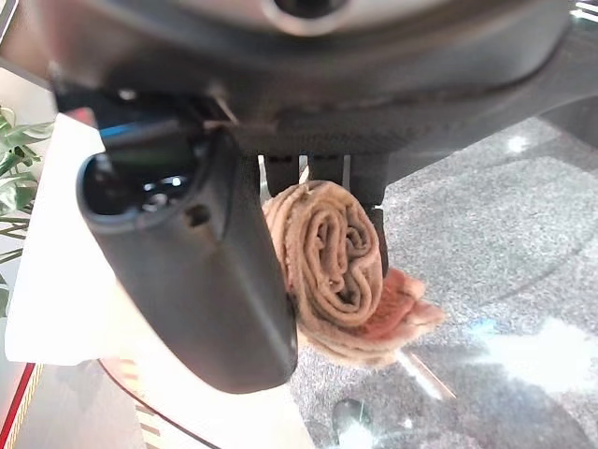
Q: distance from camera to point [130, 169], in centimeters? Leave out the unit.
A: 6.3
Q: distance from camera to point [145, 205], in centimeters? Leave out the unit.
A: 6.1
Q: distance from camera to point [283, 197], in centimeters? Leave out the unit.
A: 9.0
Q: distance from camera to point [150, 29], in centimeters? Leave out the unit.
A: 4.5
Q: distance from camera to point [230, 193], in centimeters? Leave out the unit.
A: 6.7
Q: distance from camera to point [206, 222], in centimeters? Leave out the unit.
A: 6.3
